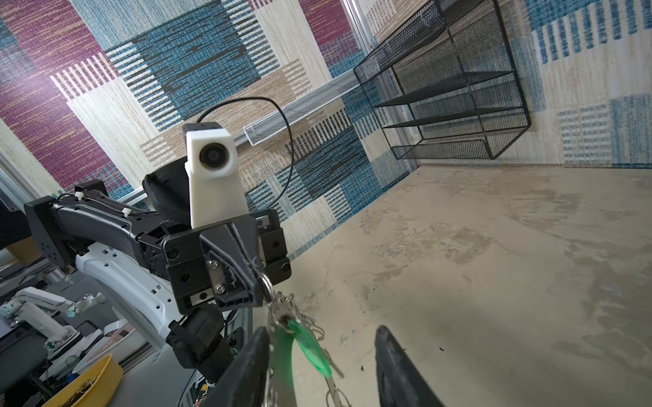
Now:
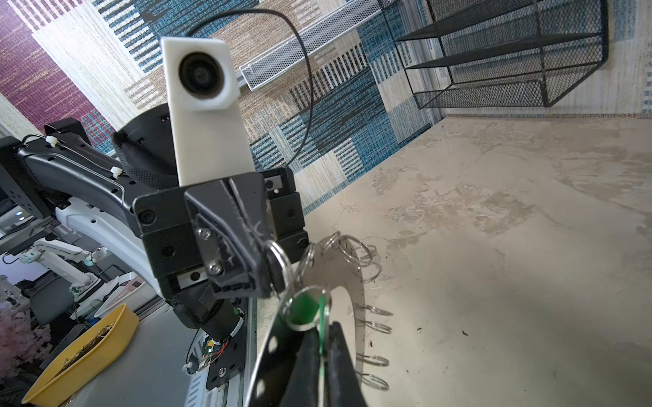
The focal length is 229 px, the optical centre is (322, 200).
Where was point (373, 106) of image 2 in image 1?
[357, 157]
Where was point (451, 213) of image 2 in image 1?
[427, 247]
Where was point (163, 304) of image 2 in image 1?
[150, 354]
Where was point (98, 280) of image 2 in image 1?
[77, 333]
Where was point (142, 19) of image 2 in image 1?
[162, 90]
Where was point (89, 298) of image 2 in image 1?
[64, 354]
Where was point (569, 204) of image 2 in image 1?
[517, 235]
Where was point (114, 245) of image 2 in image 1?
[122, 285]
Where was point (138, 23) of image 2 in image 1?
[158, 93]
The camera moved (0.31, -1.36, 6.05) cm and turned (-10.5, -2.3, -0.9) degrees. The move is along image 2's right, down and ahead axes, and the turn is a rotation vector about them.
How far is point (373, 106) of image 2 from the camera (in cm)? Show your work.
In image 1: (357, 157)
Lens distortion: small
Without the rotation = (357, 157) rotated by (10.5, 2.3, 0.9) degrees = (370, 112)
Shift in y = 112 - 106 = 6 px, too small to triangulate
Estimated depth ≈ 72.5 cm
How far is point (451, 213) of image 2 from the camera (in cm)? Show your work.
In image 1: (427, 247)
Lens distortion: small
Without the rotation = (427, 247) rotated by (10.5, 2.3, 0.9) degrees = (436, 207)
Shift in x = 436 - 451 = -15 px
Pixels from centre = 436 - 322 = 114 px
Depth = (focal length · move right - pixels from centre · move ahead) / shift = (229 · 0.31 - 114 · 6.05) / (-15) = (70.99 - 689.7) / (-15) = -618.71 / (-15) = 41.2 cm
